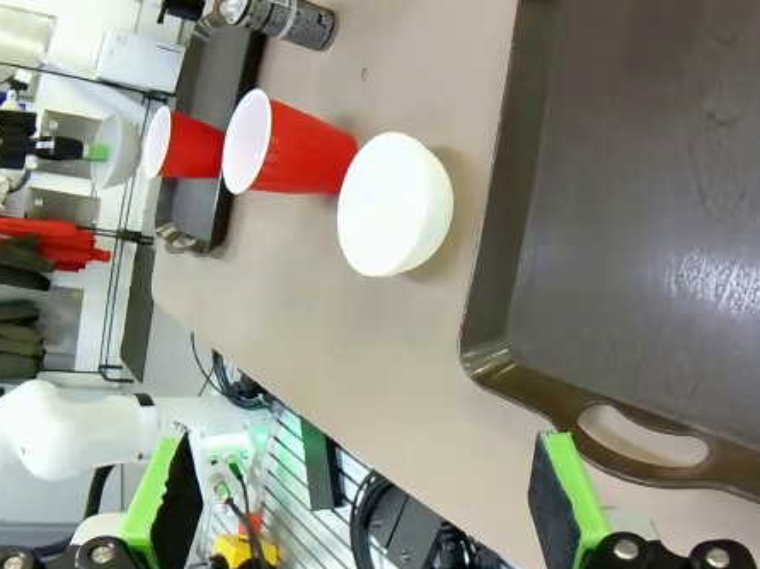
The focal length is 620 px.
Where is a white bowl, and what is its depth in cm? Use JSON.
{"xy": [394, 212], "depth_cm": 45.2}
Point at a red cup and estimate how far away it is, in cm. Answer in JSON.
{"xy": [282, 149], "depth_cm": 52.7}
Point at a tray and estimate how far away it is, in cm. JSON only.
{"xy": [682, 271], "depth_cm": 30.8}
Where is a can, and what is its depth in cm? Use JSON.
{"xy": [258, 7], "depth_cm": 59.6}
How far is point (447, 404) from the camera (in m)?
0.455
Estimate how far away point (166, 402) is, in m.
0.966
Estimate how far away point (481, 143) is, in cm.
45.1
